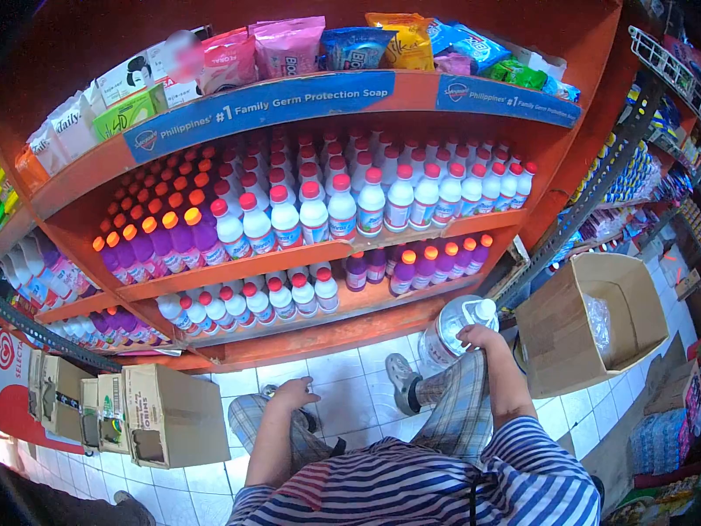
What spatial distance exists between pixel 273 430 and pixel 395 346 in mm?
681

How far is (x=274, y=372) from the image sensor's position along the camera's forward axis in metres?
0.936

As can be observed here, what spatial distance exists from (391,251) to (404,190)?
0.269 metres

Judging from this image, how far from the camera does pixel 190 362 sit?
31.88 inches

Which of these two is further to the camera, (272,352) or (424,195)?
(272,352)

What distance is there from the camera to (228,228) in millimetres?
385

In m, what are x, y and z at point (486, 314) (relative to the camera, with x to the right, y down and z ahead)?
(0.355, 0.135, 0.630)

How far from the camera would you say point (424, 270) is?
66.2cm

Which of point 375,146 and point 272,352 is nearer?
point 375,146

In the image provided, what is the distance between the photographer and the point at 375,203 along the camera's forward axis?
42.0 centimetres

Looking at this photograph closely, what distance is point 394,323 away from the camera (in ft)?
3.163

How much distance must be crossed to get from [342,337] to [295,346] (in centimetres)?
17.8

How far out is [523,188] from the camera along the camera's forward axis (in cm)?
45.0

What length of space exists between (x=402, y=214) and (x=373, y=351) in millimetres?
702

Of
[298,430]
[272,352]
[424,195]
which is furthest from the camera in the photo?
[272,352]

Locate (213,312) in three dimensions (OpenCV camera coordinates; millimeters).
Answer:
(-331, 119, 581)

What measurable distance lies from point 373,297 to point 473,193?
39.9cm

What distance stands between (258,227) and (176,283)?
8.31 inches

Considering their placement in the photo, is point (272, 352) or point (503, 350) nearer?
point (503, 350)

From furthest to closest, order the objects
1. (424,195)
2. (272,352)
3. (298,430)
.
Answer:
(272,352) → (298,430) → (424,195)

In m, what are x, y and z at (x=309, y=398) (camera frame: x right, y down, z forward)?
(-0.095, 0.305, 0.547)

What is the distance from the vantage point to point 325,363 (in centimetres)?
96.2

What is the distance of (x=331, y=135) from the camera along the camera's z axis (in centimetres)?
47.2
